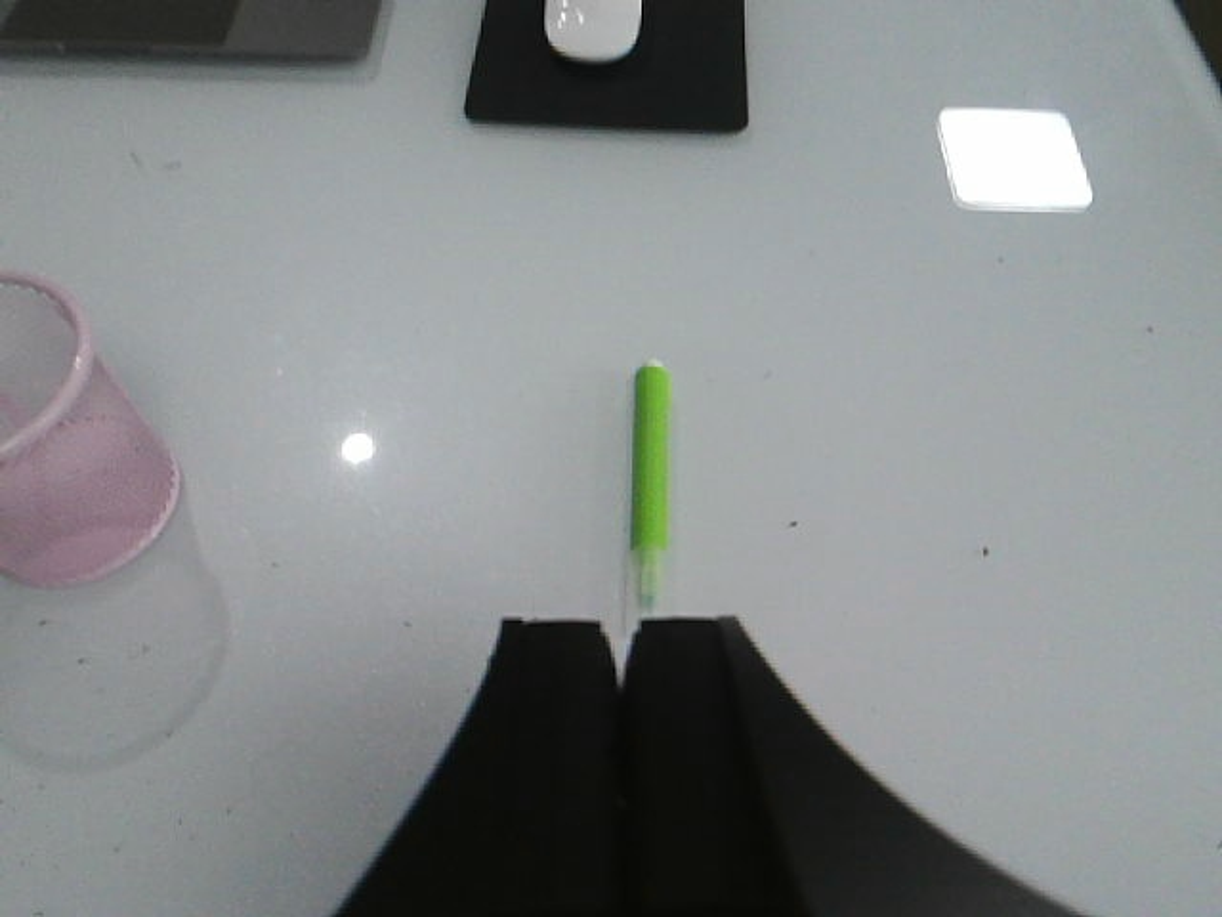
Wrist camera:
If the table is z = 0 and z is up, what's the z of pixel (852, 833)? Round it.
Its height is 11 in.
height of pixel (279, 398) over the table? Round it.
It's 0 in up.
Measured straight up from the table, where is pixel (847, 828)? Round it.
Its height is 11 in.
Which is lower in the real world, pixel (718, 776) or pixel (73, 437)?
It's pixel (73, 437).
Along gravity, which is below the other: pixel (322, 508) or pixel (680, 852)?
Pixel (322, 508) is lower.
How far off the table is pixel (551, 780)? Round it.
It's 11 in up.
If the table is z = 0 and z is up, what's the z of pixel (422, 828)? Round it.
It's 11 in up.
